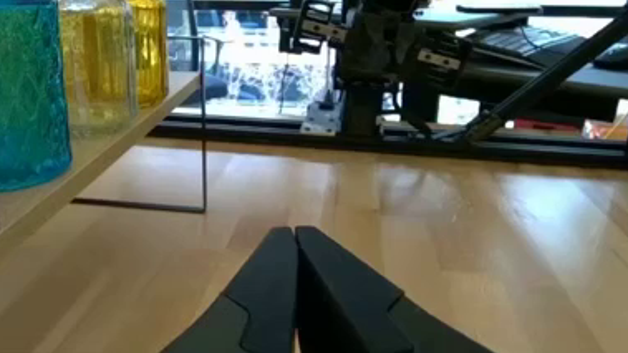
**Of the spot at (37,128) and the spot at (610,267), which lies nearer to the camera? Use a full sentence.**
From the camera's viewpoint, the closer of the spot at (37,128) and the spot at (610,267) is the spot at (37,128).

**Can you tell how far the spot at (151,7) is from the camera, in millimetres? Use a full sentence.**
Looking through the camera, the spot at (151,7) is about 418 millimeters away.

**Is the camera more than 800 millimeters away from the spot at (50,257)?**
no

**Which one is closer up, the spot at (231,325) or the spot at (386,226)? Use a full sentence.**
Looking at the spot at (231,325) and the spot at (386,226), what sits nearer the lens is the spot at (231,325).

